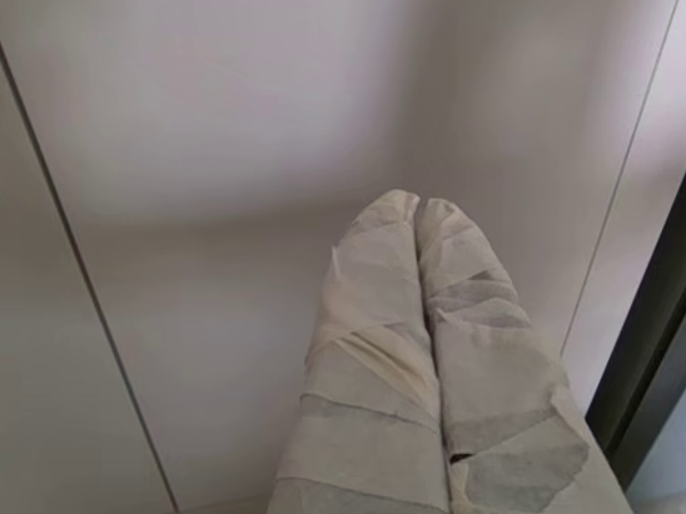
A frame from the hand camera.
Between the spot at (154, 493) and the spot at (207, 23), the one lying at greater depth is the spot at (154, 493).
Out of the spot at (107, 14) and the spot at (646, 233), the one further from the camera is the spot at (646, 233).
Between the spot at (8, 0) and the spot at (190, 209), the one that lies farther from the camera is the spot at (190, 209).
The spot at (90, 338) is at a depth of 70.4 cm.
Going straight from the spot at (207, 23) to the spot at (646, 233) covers 48.6 cm.
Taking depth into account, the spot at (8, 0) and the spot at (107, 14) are 5.4 cm apart.
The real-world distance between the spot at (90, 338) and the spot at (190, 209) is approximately 17.0 cm.
